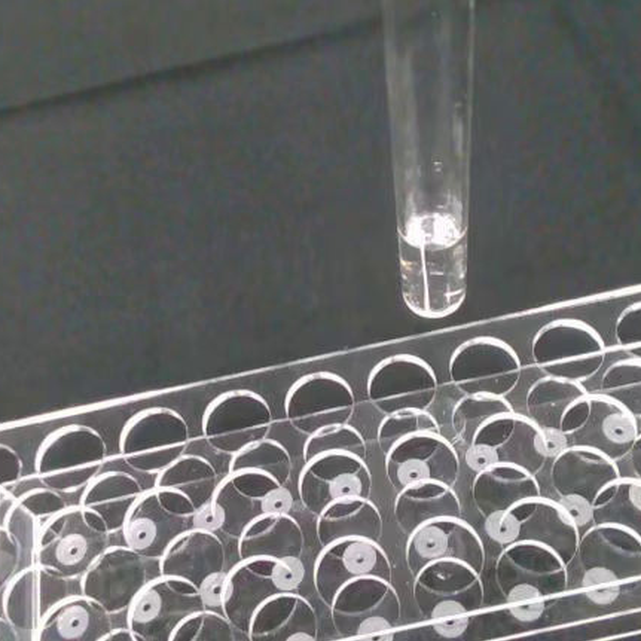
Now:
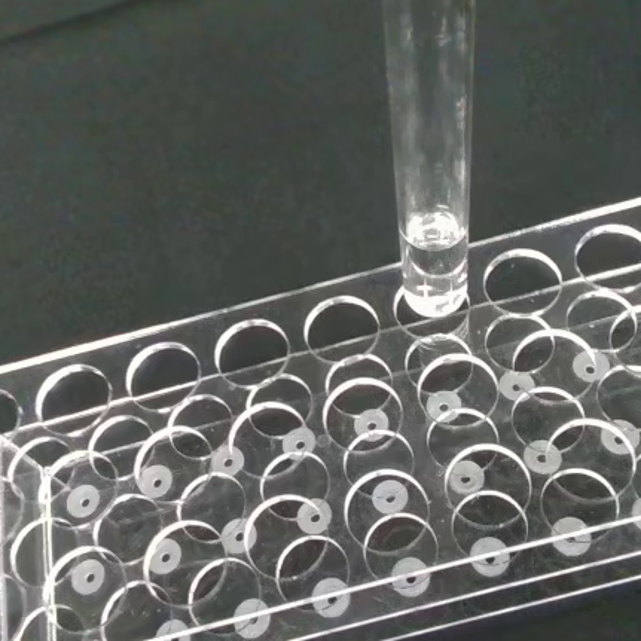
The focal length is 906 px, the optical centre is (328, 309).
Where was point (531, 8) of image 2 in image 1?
[511, 104]
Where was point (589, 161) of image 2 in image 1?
[558, 249]
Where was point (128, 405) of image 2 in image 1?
[120, 462]
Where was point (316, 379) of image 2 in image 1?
[295, 444]
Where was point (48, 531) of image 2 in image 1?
[37, 578]
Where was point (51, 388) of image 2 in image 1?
[50, 445]
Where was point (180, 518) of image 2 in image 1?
[162, 572]
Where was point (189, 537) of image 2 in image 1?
[170, 589]
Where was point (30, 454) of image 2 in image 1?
[25, 503]
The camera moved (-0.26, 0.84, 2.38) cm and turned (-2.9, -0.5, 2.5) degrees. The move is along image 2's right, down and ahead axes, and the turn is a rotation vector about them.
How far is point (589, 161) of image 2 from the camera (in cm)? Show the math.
Same point in image 1: (558, 249)
Lens distortion: small
Without the rotation = (558, 249) rotated by (2.9, 0.5, -2.5) degrees = (564, 192)
Disparity in y = 192 - 161 = 31 px
Pixels from centre = 192 - 309 = -117 px
Depth = (focal length × move down - pixels from centre × move ahead) / disparity = (906 × 0.84 - (-117) × 2.38) / 31 = (761.04 - (-278.46)) / 31 = 1039.5 / 31 = 33.5 cm
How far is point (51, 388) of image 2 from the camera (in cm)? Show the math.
Same point in image 1: (50, 445)
Lens distortion: small
Without the rotation = (50, 445) rotated by (2.9, 0.5, -2.5) degrees = (66, 410)
Disparity in y = 410 - 388 = 22 px
Pixels from centre = 410 - 309 = 101 px
Depth = (focal length × move down - pixels from centre × move ahead) / disparity = (906 × 0.84 - 101 × 2.38) / 22 = (761.04 - 240.38) / 22 = 520.66 / 22 = 23.7 cm
